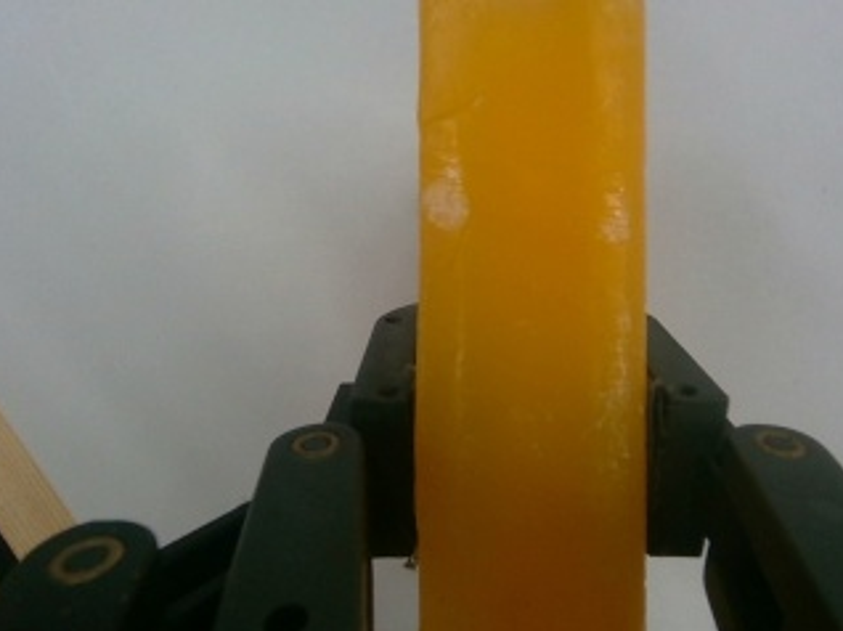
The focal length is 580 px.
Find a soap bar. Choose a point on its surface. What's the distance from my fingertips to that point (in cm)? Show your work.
Where the fingertips would meet: at (508, 351), depth ~ 11.2 cm
Soap bar: at (531, 364), depth ~ 7.2 cm
Forward = object depth - fingertip depth = 7.2 - 11.2 = -4.0 cm
Right of the fingertips ~ 0.0 cm
Down from the fingertips ~ -0.1 cm
Total distance = sqrt(forward**2 + right**2 + down**2) = sqrt((-4.0)**2 + 0.0**2 + (-0.1)**2) = 4.0 cm
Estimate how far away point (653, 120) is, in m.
0.171
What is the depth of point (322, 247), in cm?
16.8
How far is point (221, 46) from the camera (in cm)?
17.2
